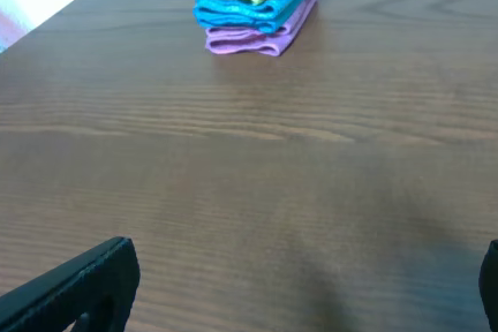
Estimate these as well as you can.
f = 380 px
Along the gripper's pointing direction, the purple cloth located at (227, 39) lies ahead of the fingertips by 376 millimeters.
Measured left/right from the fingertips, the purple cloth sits 94 millimeters left.
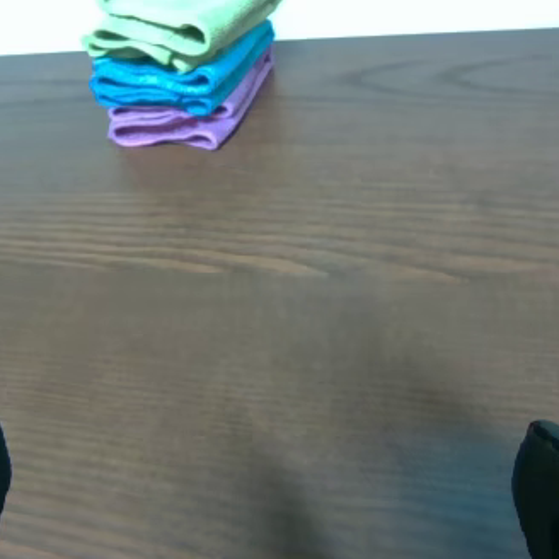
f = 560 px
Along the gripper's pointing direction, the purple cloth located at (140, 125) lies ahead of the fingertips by 376 millimeters.
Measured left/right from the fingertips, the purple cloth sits 94 millimeters left.
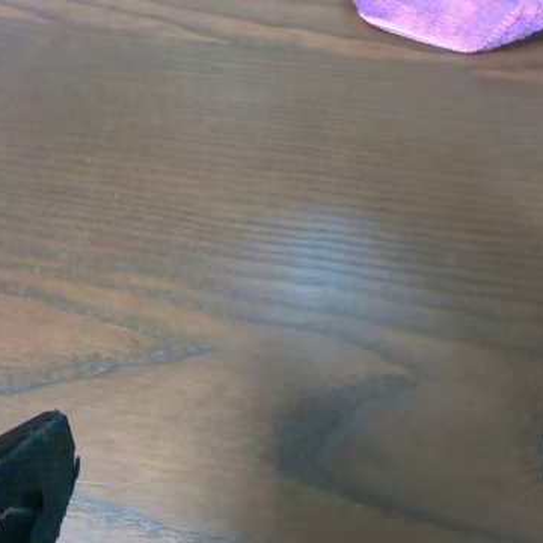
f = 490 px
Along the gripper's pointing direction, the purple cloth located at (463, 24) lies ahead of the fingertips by 238 millimeters.
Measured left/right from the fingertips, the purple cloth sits 90 millimeters right.
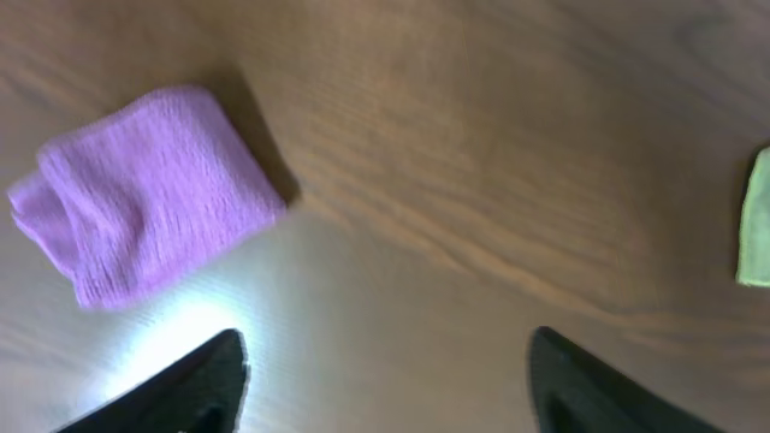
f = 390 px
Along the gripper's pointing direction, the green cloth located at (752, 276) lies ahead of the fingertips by 212 millimeters.
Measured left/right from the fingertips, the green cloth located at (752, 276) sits 318 millimeters right.
